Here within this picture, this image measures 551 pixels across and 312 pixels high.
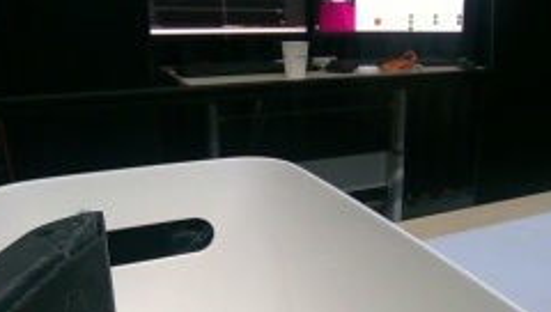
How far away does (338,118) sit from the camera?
2097 mm

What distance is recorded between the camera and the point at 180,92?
1137 mm

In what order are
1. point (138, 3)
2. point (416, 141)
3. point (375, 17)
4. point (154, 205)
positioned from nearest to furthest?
point (154, 205)
point (138, 3)
point (375, 17)
point (416, 141)

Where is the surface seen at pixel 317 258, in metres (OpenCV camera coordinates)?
(0.025, 0.060, 0.286)

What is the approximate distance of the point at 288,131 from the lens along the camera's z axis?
2021mm

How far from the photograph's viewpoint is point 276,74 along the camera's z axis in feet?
4.978

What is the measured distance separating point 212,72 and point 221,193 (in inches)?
47.57

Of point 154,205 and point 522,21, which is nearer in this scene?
point 154,205

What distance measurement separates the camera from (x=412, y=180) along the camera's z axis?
248.9cm

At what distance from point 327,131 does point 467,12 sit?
2.304ft

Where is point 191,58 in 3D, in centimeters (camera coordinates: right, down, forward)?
(-27.8, -32.5, 173.5)

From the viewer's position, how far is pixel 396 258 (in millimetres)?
211

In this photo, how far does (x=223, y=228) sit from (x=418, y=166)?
228.6 cm

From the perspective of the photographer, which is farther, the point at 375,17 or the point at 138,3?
the point at 375,17

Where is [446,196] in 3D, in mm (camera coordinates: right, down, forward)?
(892, 209, 2533)

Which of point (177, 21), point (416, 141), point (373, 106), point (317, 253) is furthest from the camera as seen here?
point (416, 141)

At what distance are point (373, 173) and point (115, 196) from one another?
1794 mm

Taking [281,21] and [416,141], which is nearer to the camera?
[281,21]

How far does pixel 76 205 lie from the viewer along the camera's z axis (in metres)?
0.297

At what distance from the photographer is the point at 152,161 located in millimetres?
1445

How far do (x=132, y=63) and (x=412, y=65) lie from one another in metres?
0.813

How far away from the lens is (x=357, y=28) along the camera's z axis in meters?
1.753

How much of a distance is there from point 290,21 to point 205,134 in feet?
1.575
